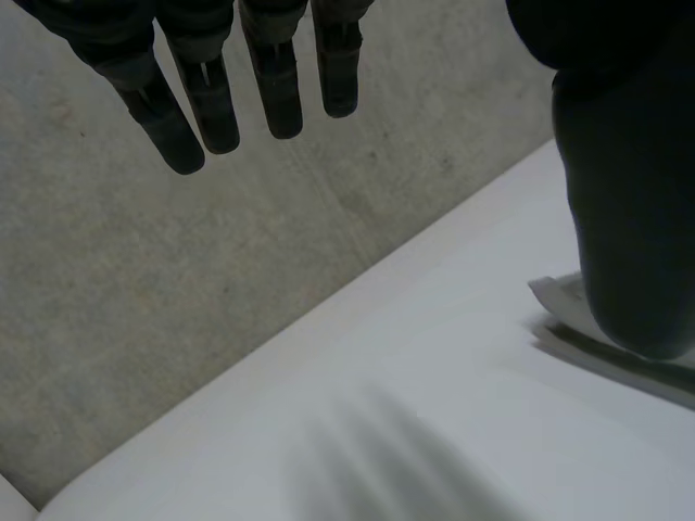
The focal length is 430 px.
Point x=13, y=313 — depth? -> about 21.2 inches
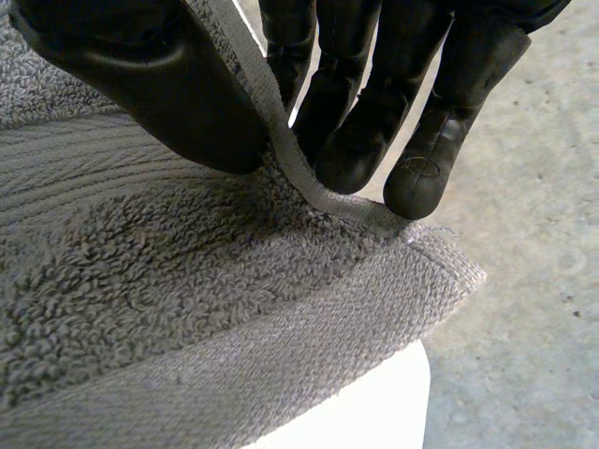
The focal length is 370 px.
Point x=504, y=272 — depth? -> about 20.0 inches
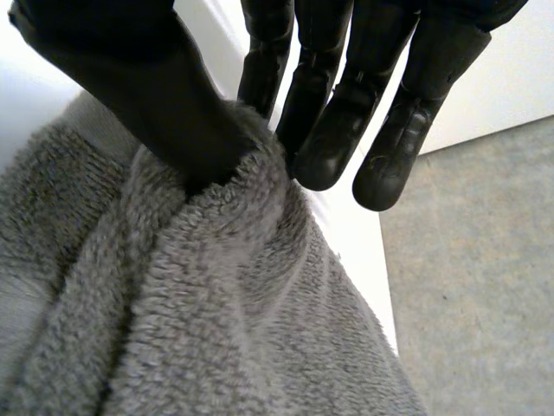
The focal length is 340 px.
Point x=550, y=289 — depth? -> about 22.0 inches
